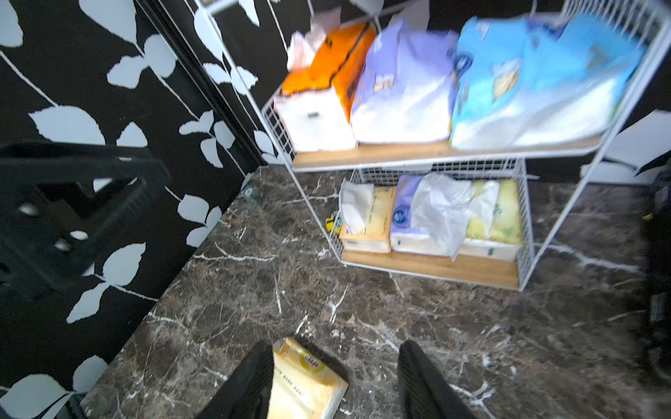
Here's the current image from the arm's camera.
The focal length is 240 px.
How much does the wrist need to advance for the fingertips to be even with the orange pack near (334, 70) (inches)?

Roughly 8.8in

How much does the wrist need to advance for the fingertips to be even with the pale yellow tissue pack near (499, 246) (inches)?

Roughly 9.2in

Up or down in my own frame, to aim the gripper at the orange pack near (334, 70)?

Up

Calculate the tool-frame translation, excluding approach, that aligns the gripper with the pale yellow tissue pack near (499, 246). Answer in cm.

24.8cm right / 10.8cm down

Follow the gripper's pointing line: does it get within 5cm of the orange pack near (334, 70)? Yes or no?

No

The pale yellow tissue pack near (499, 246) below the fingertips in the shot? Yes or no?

No

